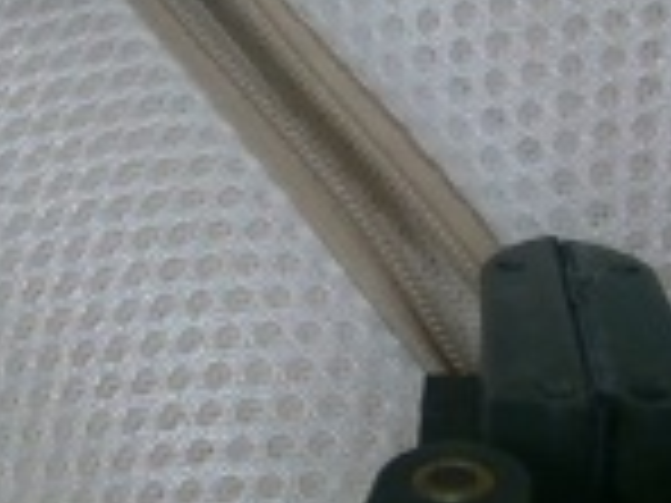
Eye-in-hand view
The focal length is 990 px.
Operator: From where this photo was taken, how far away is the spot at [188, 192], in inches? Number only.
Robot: 4.9
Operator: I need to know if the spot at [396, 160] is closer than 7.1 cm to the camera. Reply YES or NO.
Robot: NO
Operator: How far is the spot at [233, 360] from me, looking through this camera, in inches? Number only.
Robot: 4.7
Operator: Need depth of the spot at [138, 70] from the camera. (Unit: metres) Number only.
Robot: 0.130
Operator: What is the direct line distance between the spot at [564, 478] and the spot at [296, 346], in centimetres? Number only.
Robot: 4.4
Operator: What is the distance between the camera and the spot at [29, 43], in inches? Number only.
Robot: 5.3
